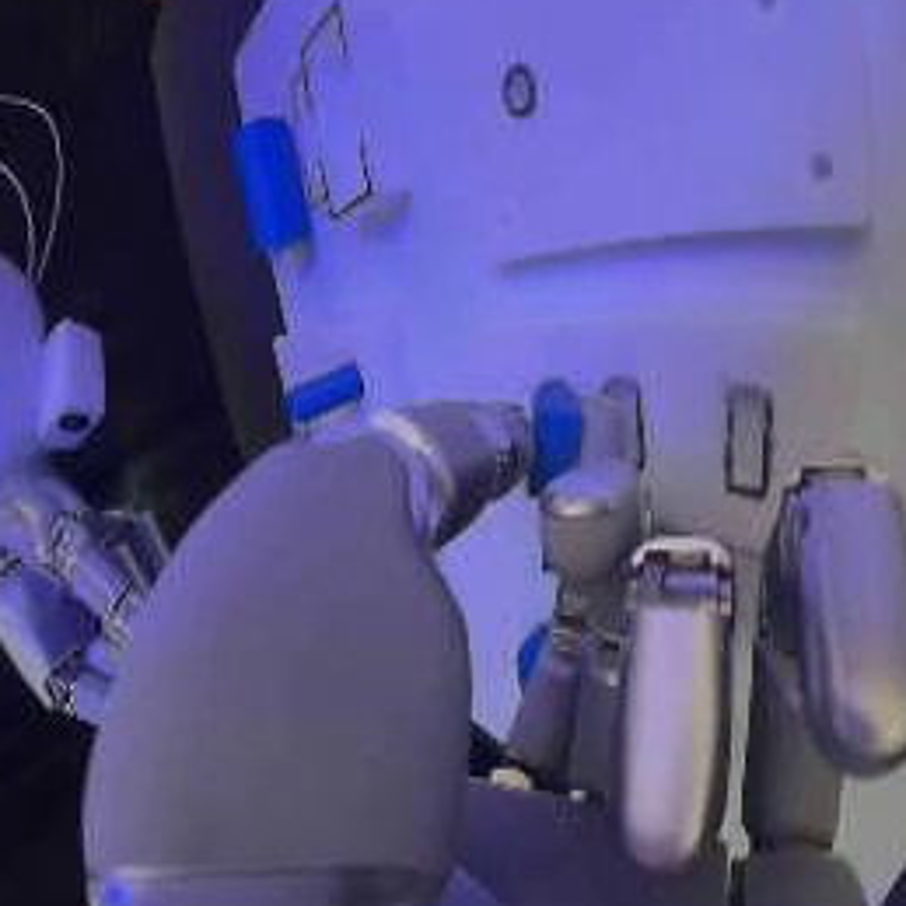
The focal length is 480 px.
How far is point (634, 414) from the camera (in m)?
0.12
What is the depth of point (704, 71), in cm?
7.9
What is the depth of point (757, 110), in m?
0.07
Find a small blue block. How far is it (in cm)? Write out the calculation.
Position in the image: (267, 159)
Edge pixels: (260, 120), (282, 247)
Apparent span = sqrt((282 - 260)**2 + (247 - 120)**2) = 129 px
Physical span ~ 5.5 cm
Distance = focal length * physical span / apparent span = 480 * 5.5 / 129 = 20.5 cm
